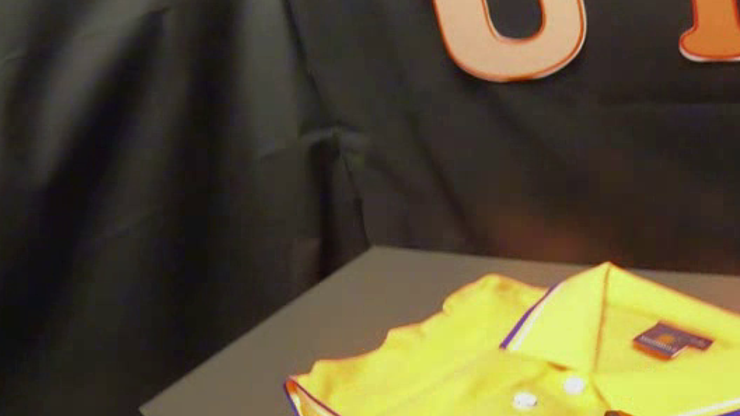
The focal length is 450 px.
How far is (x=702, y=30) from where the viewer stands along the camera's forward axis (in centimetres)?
46.3

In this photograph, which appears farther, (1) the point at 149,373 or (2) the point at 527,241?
(2) the point at 527,241

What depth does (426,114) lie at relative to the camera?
0.846 metres

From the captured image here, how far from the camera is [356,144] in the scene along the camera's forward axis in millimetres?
916

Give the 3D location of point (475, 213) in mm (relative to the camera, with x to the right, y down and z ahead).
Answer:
(206, 12, 867)

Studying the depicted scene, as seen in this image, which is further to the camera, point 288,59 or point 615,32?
point 288,59

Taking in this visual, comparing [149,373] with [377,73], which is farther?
[377,73]

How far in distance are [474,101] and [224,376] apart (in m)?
0.640

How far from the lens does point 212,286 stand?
72.7 cm

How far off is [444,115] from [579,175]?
281mm

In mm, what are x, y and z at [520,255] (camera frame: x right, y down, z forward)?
(290, 106, 836)

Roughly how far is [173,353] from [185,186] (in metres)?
0.306

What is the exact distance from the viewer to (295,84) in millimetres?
867

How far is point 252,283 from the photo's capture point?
0.784 metres

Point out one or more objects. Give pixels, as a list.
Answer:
- grey board (266,360)

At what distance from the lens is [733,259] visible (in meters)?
0.551

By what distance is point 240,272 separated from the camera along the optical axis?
0.768m

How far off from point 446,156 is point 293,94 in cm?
33.5
